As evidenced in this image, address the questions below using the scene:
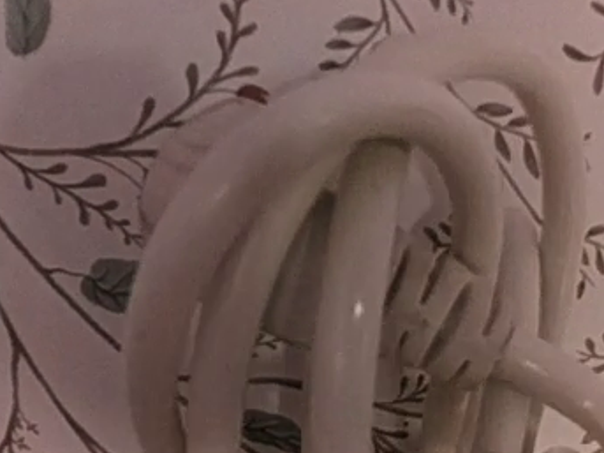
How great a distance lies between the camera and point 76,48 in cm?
10.9

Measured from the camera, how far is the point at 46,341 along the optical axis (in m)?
0.113

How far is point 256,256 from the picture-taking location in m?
0.077

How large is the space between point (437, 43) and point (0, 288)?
0.099m

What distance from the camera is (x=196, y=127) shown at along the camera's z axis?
0.111m

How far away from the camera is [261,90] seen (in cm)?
11.2

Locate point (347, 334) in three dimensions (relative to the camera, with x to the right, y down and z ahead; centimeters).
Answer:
(0.6, 1.4, 7.7)

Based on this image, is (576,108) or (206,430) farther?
(576,108)

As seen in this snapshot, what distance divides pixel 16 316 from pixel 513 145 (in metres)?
0.107

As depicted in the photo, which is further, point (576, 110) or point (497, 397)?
point (576, 110)

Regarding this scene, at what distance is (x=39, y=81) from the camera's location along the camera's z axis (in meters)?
0.109

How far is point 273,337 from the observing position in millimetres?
117

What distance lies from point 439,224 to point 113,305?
0.215 ft

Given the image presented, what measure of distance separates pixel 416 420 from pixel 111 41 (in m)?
0.098

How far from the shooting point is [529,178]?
4.64 inches

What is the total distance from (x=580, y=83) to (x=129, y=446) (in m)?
0.123

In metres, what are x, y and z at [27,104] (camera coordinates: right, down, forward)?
(-0.054, -0.024, 0.109)

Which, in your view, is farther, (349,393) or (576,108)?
(576,108)

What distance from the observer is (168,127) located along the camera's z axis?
4.39 inches

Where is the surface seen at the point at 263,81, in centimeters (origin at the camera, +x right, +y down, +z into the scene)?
(-0.8, -2.7, 11.2)

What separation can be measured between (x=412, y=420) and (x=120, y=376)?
0.201 ft
